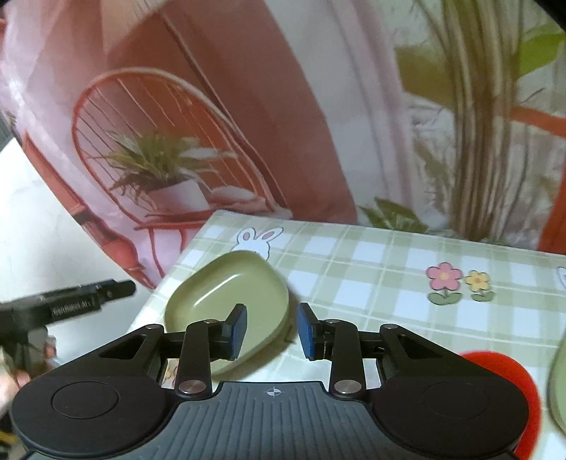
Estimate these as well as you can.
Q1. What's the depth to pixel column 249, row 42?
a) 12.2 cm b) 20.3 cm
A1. b

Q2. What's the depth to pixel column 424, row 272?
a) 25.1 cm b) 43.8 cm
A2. a

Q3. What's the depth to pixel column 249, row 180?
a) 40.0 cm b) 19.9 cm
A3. a

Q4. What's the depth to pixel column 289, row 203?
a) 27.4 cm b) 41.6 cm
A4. b

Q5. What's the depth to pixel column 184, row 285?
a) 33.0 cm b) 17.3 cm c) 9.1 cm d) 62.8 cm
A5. a

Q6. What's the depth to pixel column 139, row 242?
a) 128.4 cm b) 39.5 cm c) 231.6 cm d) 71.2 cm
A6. d

